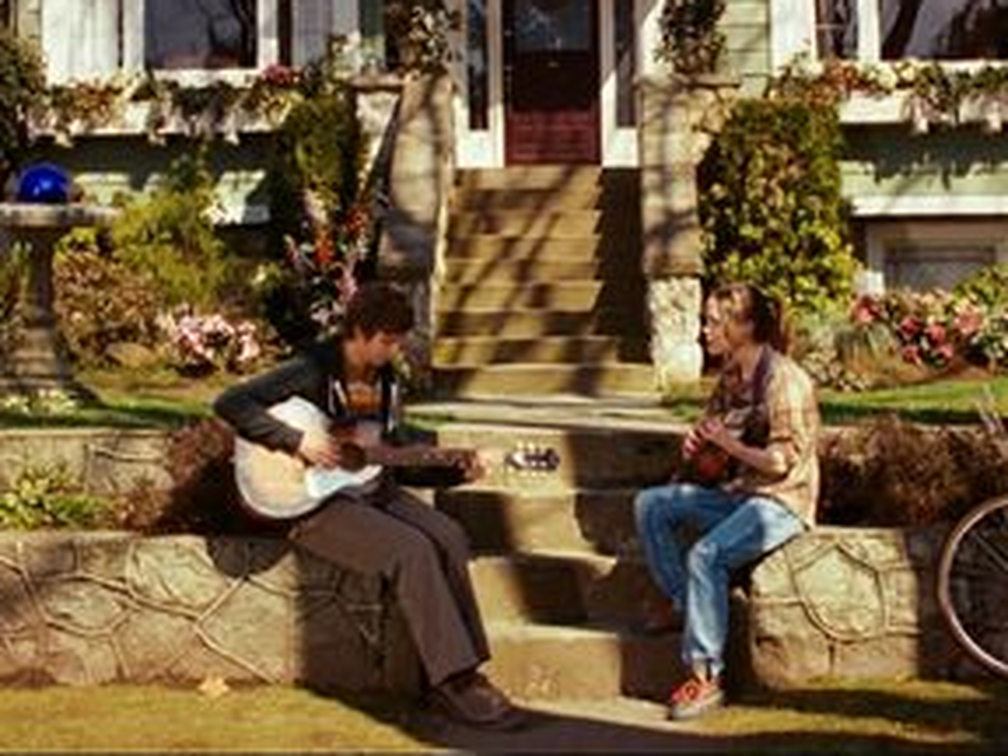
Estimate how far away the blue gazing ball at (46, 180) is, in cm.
938.3
